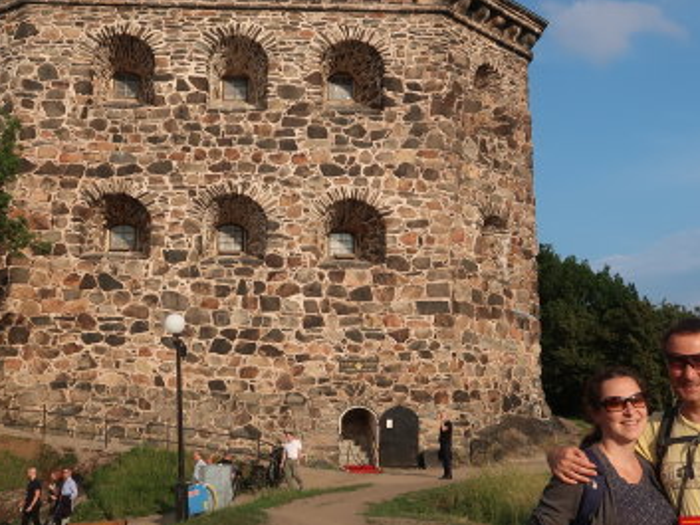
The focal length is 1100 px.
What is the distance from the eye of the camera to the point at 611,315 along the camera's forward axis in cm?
3506

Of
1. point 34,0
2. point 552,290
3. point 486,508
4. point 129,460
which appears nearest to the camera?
point 486,508

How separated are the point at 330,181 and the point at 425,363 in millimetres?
4458

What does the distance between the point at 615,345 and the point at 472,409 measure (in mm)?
11709

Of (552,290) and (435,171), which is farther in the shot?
(552,290)

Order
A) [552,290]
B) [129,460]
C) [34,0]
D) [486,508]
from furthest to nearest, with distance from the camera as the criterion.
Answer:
1. [552,290]
2. [34,0]
3. [129,460]
4. [486,508]

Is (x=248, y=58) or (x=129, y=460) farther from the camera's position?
(x=248, y=58)

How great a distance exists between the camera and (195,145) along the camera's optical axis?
24.2 metres

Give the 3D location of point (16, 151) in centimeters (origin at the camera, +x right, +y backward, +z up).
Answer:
(-732, -2379, 243)

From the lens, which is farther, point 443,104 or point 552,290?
point 552,290

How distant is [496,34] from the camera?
26742mm

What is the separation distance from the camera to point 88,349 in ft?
76.8

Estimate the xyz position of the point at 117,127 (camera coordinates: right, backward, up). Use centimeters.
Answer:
(-517, -2420, 300)

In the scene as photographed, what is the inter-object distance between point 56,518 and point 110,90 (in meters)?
11.3

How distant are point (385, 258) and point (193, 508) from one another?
338 inches

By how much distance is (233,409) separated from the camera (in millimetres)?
23434

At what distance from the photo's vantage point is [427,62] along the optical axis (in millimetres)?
24780

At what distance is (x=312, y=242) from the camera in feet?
78.9

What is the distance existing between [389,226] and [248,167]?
336 centimetres

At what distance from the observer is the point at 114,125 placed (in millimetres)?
24210

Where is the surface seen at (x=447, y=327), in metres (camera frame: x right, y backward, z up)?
(2.07, -23.95, -1.39)

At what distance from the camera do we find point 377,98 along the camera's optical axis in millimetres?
24958

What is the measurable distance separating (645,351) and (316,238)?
543 inches
